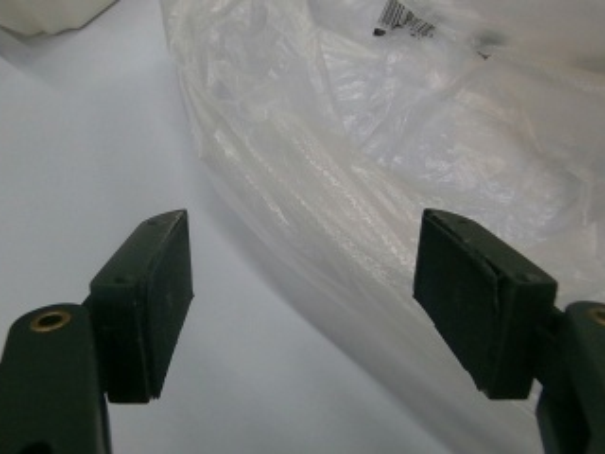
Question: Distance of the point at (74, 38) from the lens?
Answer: 296 mm

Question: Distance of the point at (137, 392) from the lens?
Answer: 71 mm

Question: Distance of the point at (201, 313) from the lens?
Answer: 174 mm

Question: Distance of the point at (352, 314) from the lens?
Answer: 163 mm

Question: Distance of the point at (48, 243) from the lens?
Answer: 205 mm

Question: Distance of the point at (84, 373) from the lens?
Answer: 54 mm

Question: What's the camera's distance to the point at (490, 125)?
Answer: 198 mm

